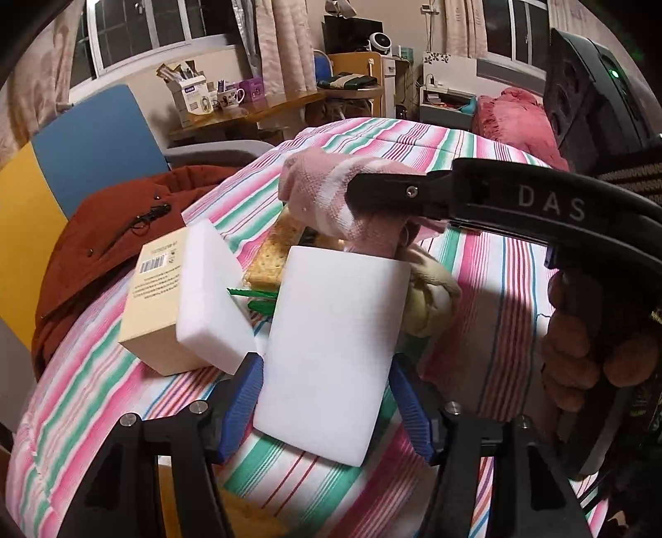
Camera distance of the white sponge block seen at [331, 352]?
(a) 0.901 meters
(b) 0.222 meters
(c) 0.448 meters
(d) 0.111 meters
d
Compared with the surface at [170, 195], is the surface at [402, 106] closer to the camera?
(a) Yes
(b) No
b
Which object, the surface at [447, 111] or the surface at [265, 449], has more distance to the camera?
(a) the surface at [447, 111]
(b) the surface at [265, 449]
a
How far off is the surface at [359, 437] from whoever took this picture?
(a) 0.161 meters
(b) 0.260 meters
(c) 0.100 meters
c
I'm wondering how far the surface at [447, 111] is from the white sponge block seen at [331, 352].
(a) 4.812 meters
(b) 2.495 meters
b
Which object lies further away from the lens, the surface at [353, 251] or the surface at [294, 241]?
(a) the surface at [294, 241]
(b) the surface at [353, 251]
a
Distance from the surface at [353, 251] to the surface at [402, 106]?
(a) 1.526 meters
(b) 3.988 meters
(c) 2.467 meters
c
